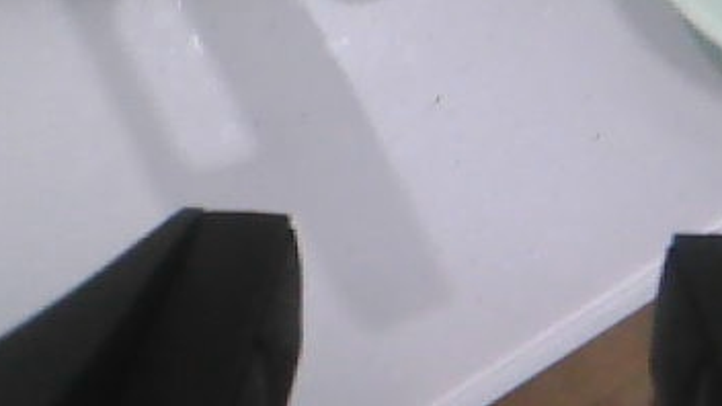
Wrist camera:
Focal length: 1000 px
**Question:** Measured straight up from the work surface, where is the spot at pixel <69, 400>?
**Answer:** 27.2 centimeters

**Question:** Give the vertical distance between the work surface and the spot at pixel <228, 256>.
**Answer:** 24.7 centimeters

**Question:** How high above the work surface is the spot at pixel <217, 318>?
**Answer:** 25.4 centimeters

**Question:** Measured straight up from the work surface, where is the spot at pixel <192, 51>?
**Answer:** 0.0 centimeters

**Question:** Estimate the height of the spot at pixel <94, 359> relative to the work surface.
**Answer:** 26.8 centimeters

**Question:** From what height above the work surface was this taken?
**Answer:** 34.5 centimeters

